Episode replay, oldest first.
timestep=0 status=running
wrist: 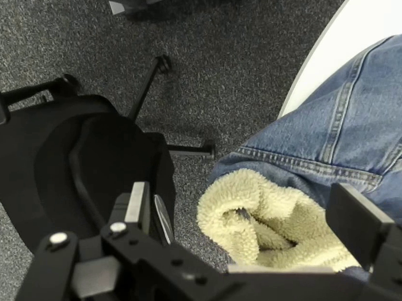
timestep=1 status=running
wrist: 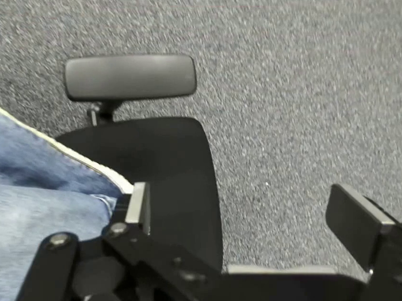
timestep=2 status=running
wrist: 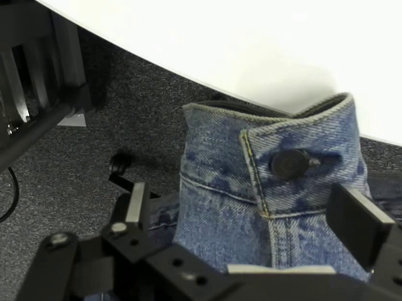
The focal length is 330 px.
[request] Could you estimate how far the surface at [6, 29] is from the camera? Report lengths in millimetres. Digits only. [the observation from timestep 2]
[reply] 636
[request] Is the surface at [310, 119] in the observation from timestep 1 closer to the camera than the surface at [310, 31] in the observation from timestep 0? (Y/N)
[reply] N
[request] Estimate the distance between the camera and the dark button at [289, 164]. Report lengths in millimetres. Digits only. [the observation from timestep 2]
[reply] 167
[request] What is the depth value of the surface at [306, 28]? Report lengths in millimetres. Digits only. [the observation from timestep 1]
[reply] 1582
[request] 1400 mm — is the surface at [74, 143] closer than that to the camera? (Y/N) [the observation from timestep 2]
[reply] Y
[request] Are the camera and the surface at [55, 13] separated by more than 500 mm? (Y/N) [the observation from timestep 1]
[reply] Y
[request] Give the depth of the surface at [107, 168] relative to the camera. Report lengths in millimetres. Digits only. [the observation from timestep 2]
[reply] 1101
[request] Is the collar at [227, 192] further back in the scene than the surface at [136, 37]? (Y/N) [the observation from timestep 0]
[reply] N
